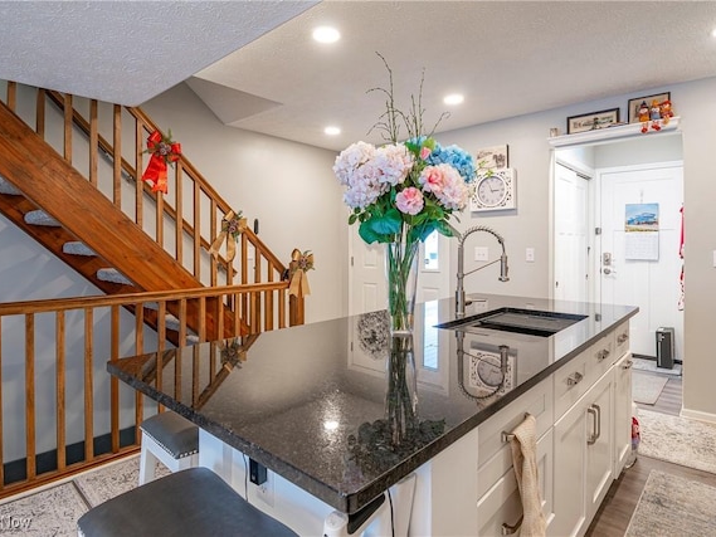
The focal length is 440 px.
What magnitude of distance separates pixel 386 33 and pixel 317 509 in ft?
7.46

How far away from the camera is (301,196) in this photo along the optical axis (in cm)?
479

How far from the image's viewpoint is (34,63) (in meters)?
2.15

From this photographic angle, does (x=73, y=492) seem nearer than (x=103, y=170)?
Yes

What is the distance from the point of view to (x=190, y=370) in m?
1.16

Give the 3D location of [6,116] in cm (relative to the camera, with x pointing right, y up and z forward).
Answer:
(-174, 76, 220)

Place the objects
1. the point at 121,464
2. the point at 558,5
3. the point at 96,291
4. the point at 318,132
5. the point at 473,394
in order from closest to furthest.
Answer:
the point at 473,394
the point at 558,5
the point at 121,464
the point at 96,291
the point at 318,132

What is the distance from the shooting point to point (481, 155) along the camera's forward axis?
406 centimetres

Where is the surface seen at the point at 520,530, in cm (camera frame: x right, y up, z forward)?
(41, -65, 109)

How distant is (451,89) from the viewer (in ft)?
10.4

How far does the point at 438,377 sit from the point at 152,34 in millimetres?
1916

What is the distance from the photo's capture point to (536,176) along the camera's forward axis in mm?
3759

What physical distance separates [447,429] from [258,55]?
2516 mm

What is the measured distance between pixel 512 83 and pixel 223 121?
8.21ft

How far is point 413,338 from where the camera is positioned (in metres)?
1.51

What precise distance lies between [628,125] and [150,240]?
134 inches

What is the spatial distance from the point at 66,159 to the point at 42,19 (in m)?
0.80

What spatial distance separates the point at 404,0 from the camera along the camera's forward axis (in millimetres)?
2034

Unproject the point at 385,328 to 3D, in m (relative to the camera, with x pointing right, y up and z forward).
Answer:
(0.11, -0.24, 1.75)

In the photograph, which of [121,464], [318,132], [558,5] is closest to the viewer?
[558,5]

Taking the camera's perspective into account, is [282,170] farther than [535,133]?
Yes

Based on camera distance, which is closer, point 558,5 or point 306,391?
point 306,391

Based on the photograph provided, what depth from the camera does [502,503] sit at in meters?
1.06
